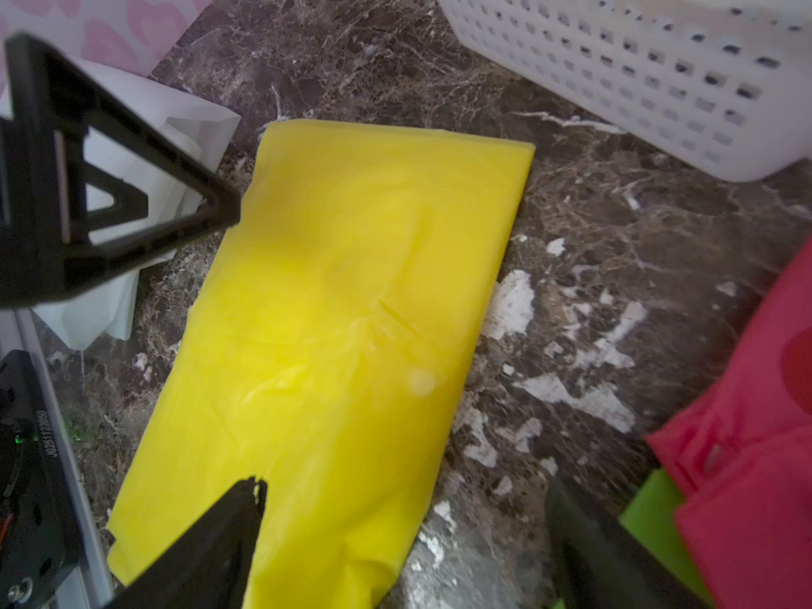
Hand cam up/down from the gripper axis for the white basket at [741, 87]:
up
left or right from the gripper to the white basket:
right
fingertips to the white basket along approach axis:
7.0 centimeters
